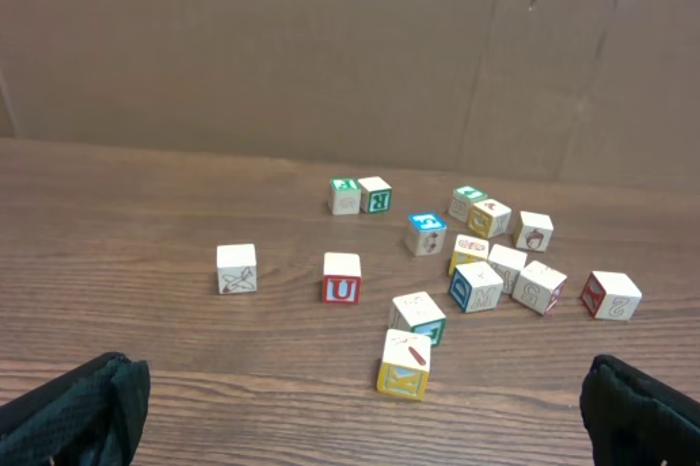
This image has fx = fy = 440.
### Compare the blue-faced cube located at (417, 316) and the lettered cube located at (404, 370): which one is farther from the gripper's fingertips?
The blue-faced cube

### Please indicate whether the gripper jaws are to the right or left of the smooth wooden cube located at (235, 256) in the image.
Right

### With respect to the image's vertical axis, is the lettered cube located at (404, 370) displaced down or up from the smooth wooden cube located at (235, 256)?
Down

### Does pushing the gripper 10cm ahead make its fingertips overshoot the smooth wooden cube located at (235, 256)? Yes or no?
No

